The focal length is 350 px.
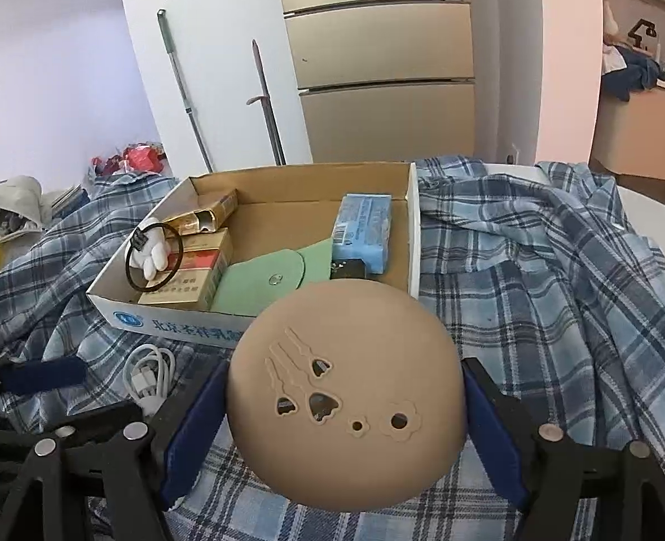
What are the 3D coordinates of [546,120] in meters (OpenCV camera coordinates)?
(0.716, -0.504, 0.921)

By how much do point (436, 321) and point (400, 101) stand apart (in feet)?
3.147

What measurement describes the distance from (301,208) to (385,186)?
84mm

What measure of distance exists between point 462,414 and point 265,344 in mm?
67

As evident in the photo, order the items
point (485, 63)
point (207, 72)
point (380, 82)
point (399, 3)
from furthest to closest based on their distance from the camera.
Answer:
point (207, 72), point (485, 63), point (380, 82), point (399, 3)

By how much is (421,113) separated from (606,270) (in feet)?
2.919

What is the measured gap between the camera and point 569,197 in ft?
0.732

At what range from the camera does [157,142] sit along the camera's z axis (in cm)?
304.4

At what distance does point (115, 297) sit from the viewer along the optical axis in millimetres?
249

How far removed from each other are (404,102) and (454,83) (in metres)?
0.163

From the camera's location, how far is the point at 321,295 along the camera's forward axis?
0.390 feet

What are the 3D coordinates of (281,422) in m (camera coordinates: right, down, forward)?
(-0.016, 0.046, 0.096)

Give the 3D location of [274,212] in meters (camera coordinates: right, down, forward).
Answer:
(-0.058, -0.058, 0.339)

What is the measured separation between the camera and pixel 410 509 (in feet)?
0.427

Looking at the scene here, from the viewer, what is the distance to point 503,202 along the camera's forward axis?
26.7 centimetres

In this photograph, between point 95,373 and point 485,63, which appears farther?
point 485,63

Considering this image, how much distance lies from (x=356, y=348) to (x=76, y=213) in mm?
426

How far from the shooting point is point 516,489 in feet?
0.195

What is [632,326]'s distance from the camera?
145mm

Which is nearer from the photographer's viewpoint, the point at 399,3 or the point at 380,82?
the point at 399,3

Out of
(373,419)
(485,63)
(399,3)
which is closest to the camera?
(373,419)

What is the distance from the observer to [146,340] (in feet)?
0.767

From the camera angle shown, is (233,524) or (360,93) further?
(360,93)
